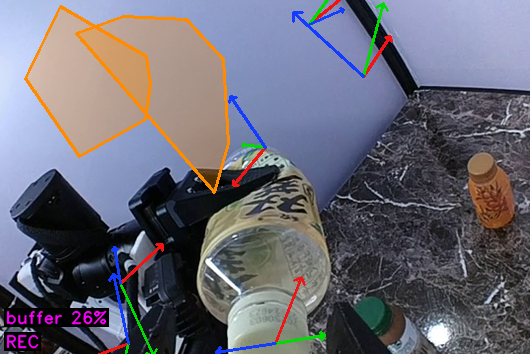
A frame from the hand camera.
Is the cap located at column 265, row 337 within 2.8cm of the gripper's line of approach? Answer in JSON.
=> {"result": true}
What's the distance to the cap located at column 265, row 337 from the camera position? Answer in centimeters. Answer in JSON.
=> {"result_cm": 10.1}
